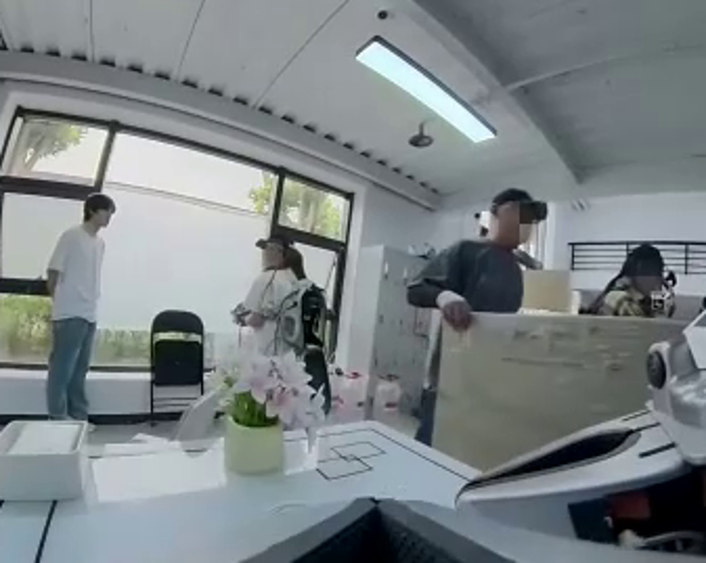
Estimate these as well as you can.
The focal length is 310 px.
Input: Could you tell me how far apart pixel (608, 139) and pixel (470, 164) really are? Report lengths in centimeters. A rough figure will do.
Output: 143 centimeters.
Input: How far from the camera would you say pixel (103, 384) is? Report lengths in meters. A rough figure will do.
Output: 2.11 meters.
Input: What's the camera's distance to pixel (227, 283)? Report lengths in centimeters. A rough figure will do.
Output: 305 centimeters.
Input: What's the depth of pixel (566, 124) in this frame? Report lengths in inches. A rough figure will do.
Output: 90 inches.
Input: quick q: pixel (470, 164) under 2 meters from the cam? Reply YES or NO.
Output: NO.
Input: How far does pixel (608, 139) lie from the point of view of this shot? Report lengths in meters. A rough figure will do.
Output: 2.25 meters.
